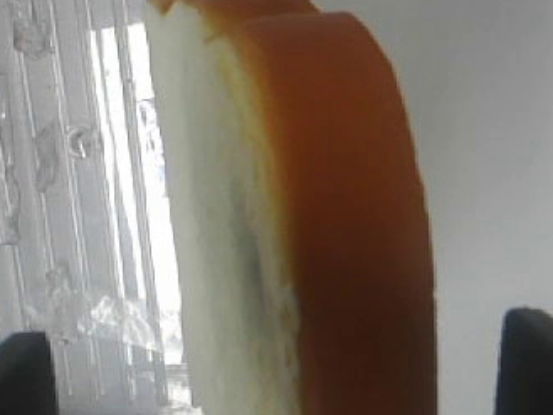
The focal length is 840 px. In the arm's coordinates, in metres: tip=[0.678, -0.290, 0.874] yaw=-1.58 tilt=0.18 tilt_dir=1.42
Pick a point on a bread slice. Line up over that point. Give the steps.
Bread slice: at (294, 293)
Spot straight below the gripper: (262, 377)
Offset right in the image ≈ 0.005 m
Offset up in the image ≈ 0.016 m
Image right, in the arm's axes = (cos(yaw), sin(yaw)) = (cos(-1.58), sin(-1.58)) = (-0.009, -1.000)
Image up, in the arm's axes = (-sin(yaw), cos(yaw)) = (1.000, -0.009)
Move = offset right * image right + offset up * image up = 0.005 * (-0.009, -1.000) + 0.016 * (1.000, -0.009) = (0.016, -0.005) m
New position = tip + move = (0.678, -0.290) + (0.016, -0.005) = (0.694, -0.295) m
Length of the move = sqrt(0.016^2 + (-0.005)^2) = 0.017 m
Already lined up (within 0.02 m)? 0.017 < 0.02, so yes
